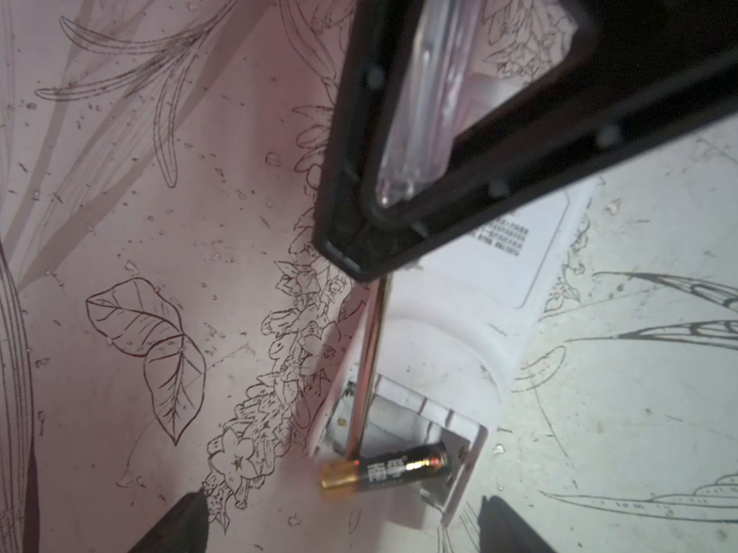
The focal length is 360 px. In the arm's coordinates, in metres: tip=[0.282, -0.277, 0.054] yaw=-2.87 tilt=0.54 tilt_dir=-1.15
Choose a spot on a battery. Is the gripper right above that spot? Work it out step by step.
Battery: pixel (386, 470)
Where the gripper would land: (345, 478)
Error right in the image ~ 0.014 m
Error up in the image ~ 0.004 m
Image right, in the arm's axes = (cos(yaw), sin(yaw)) = (cos(-2.87), sin(-2.87)) = (-0.963, -0.268)
Image up, in the arm's axes = (-sin(yaw), cos(yaw)) = (0.268, -0.963)
Move = error right * image right + error up * image up = 0.014 * (-0.963, -0.268) + 0.004 * (0.268, -0.963) = (-0.012, -0.008) m
Target = tip + move = (0.282, -0.277) + (-0.012, -0.008) = (0.270, -0.285) m
Length of the move = sqrt((-0.012)**2 + (-0.008)**2) = 0.014 m
Lined up (within 0.02 m)? 0.014 < 0.02, so yes
